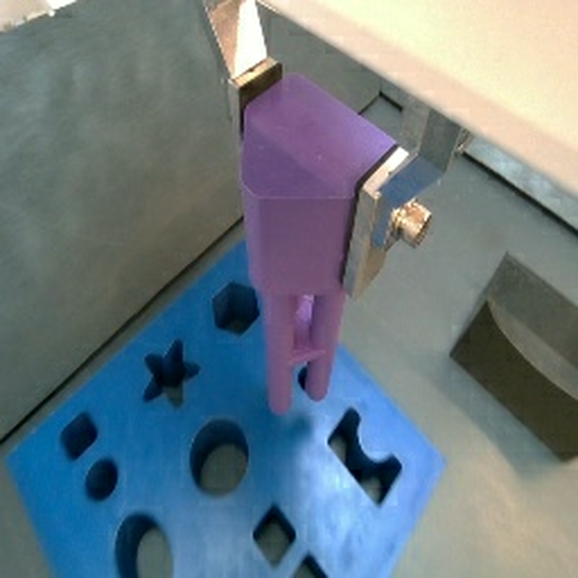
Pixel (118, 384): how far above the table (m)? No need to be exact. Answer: approx. 0.04 m
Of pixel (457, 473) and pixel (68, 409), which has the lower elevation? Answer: pixel (457, 473)
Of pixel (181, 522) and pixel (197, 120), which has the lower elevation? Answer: pixel (181, 522)
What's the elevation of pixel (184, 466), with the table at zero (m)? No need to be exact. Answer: approx. 0.04 m
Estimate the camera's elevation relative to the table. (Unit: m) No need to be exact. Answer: approx. 0.30 m
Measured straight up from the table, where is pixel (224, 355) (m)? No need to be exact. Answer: approx. 0.05 m
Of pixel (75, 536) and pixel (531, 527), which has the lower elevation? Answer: pixel (531, 527)
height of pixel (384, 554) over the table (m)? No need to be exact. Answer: approx. 0.05 m
